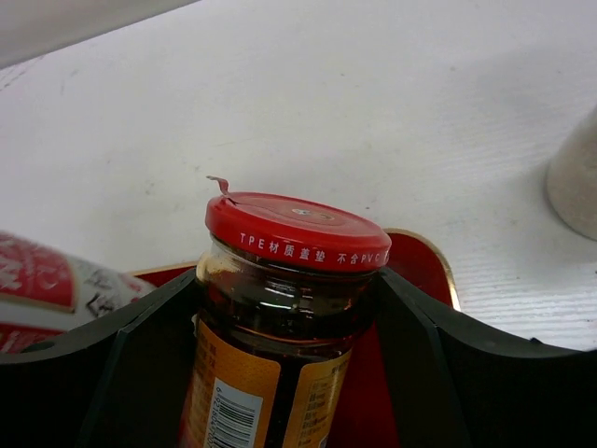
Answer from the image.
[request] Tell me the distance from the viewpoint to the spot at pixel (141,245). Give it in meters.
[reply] It's 0.268 m away.
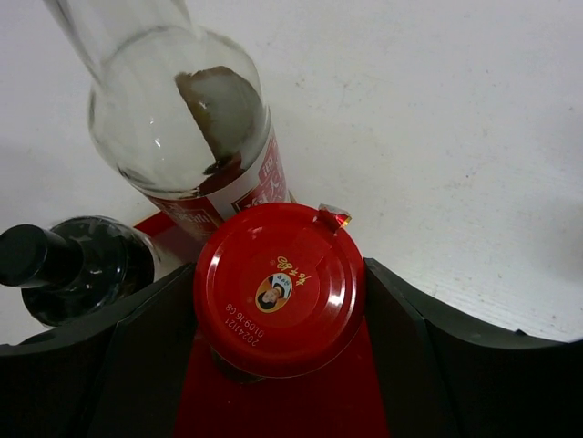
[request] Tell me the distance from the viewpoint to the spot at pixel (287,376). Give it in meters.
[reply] It's 0.115 m away.
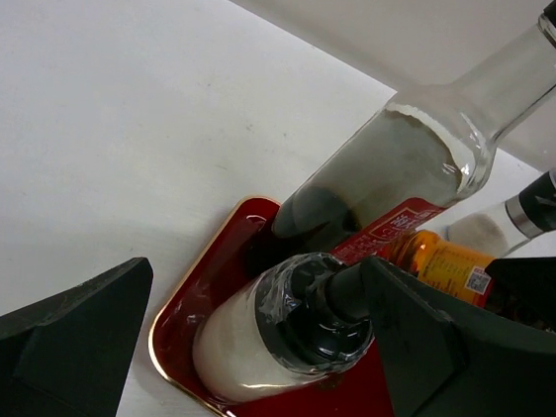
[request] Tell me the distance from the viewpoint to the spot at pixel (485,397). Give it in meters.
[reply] It's 0.067 m away.
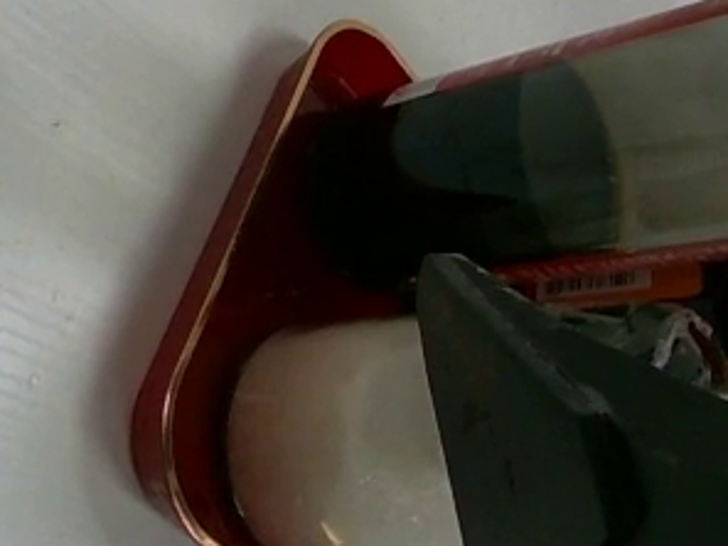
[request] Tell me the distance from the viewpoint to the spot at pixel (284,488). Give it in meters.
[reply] It's 0.241 m away.
